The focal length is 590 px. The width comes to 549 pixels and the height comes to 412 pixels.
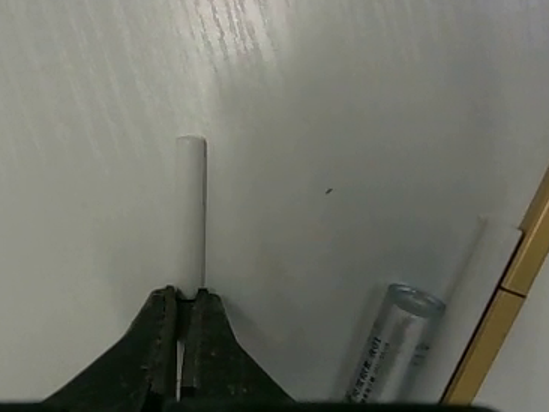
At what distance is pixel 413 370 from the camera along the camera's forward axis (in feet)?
0.479

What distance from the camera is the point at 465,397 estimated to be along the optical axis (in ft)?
0.482

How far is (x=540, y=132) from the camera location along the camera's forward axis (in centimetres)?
13.7

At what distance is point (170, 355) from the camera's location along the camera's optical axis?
10.0cm

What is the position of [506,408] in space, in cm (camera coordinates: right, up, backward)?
(5.7, -5.1, -15.0)

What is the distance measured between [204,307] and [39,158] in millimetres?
56

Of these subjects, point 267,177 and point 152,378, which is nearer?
point 152,378

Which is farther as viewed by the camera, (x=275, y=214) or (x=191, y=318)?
(x=275, y=214)

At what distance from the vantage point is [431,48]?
0.134 metres

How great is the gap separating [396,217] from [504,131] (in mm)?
30

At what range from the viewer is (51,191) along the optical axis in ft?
0.467

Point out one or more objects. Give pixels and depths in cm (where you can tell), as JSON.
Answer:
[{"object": "clear cap", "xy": [390, 342]}, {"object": "thin grey-white makeup stick", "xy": [191, 203], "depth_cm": 14.2}, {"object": "tan stick", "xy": [527, 262], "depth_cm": 14.1}]

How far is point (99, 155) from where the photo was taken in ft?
0.460

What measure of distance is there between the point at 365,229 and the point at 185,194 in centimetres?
4.4

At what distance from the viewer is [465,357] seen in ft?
0.483

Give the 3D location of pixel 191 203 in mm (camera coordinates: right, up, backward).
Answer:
(-20, 1, -142)
